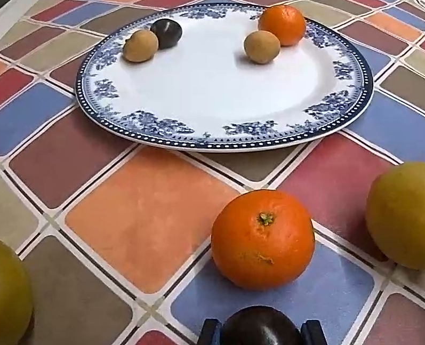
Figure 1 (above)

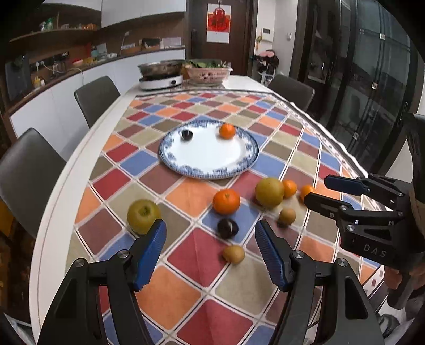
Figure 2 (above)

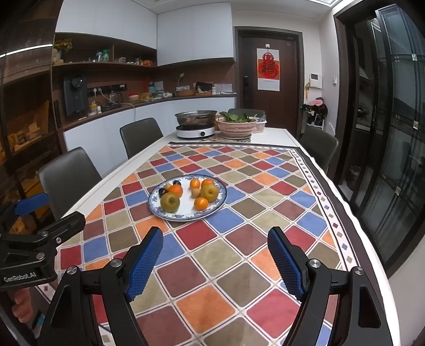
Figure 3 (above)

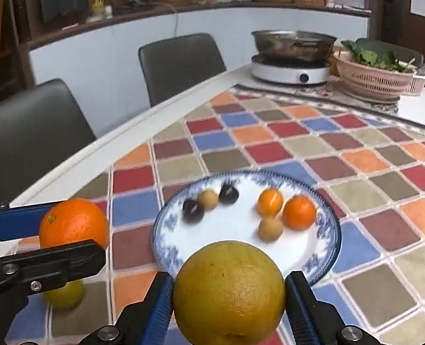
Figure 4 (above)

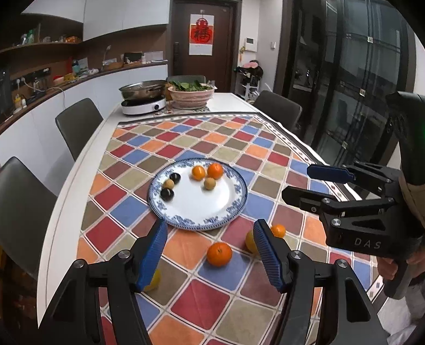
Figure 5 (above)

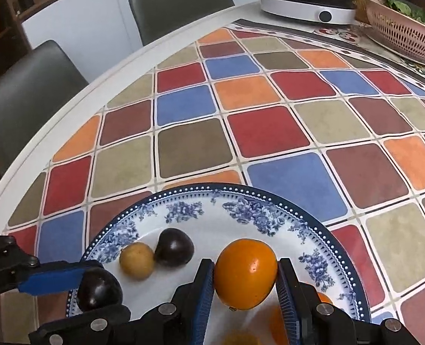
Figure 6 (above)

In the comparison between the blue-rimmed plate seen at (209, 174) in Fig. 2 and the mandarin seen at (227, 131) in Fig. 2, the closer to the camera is the blue-rimmed plate.
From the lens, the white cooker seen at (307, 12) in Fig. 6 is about 38.9 centimeters away.
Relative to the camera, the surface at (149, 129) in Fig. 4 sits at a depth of 60.0 centimeters.
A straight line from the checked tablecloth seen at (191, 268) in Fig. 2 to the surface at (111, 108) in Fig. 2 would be 70.7 centimeters long.
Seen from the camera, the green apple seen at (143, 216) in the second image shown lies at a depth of 19.2 centimeters.
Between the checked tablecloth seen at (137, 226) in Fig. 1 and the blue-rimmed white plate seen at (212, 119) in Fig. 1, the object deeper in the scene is the blue-rimmed white plate.
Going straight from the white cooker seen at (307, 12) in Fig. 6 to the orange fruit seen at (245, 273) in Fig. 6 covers 52.7 centimeters.
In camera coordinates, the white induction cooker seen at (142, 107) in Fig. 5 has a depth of 71.2 centimeters.
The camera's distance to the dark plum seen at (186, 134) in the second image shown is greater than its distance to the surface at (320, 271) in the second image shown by 30.2 centimeters.
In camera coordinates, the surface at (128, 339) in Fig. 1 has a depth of 11.6 centimeters.
